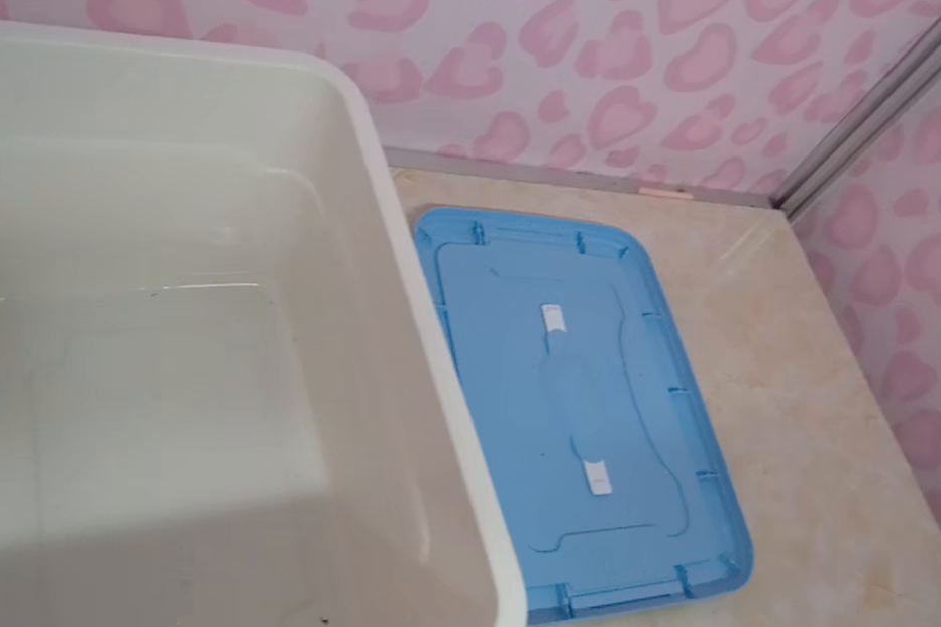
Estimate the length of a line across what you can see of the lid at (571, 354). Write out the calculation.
Actual size ≈ 33.4 cm
Edges: (530, 216), (648, 606)
Size in the image = √((648 − 530)² + (606 − 216)²) = 407 px
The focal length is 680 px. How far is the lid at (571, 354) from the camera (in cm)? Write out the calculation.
Depth = focal length × actual size ÷ size in the image = 680 × 33.4 ÷ 407 = 55.8 cm
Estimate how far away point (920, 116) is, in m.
0.734
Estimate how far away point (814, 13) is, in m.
0.639
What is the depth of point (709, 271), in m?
0.720
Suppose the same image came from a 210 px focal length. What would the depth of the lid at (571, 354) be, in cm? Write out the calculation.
Depth = focal length × actual size ÷ size in the image = 210 × 33.4 ÷ 407 = 17.2 cm
